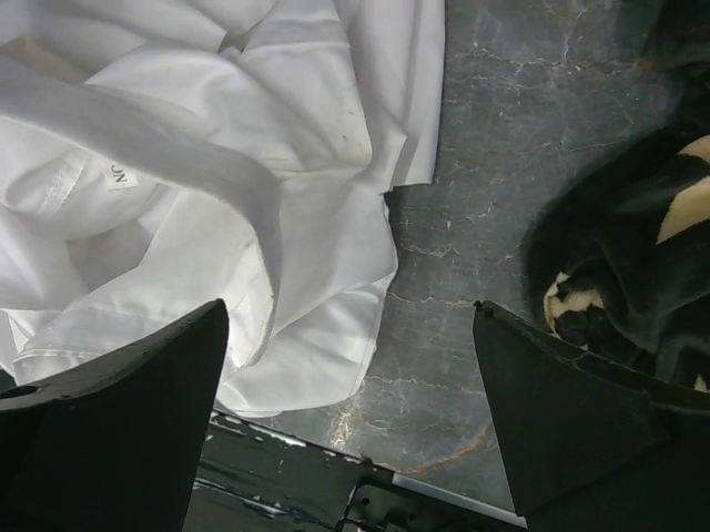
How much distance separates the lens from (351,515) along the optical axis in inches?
13.68

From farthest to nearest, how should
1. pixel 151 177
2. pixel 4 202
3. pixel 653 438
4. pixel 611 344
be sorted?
1. pixel 611 344
2. pixel 4 202
3. pixel 151 177
4. pixel 653 438

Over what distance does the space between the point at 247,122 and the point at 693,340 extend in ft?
0.980

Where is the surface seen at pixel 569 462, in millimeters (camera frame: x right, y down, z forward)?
(42, 39, 85)

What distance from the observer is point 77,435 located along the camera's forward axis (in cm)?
6.8

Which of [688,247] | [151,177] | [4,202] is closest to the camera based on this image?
[151,177]

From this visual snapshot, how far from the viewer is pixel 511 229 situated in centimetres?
33.6

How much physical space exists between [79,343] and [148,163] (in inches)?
3.76

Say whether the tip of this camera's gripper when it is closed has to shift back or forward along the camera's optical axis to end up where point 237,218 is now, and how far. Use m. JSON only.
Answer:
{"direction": "forward", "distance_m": 0.052}

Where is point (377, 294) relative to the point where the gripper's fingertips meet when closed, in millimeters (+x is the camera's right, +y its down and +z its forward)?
(18, 3, 165)

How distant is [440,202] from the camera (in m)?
0.334

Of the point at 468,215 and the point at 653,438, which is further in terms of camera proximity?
the point at 468,215

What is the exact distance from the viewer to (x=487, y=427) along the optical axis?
1.150ft

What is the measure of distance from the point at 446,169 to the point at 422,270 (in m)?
0.080

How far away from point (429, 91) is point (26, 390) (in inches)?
11.83

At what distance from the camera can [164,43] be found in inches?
9.04

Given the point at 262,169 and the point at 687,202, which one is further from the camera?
the point at 687,202

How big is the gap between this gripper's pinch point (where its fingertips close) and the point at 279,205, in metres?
0.100

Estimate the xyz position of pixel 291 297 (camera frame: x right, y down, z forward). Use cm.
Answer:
(-4.2, 2.0, 28.4)

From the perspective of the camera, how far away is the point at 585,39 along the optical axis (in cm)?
32.2

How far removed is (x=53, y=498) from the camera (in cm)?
6.6

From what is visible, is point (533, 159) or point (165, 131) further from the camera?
point (533, 159)

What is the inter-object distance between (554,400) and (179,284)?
0.207 meters

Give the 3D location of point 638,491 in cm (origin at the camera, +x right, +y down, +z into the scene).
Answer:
(4.4, 3.5, 6.7)

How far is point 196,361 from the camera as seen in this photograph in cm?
12.0

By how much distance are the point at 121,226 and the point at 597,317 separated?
32.9 cm

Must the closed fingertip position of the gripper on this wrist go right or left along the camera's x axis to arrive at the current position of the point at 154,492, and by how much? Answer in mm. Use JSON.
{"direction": "left", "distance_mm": 42}
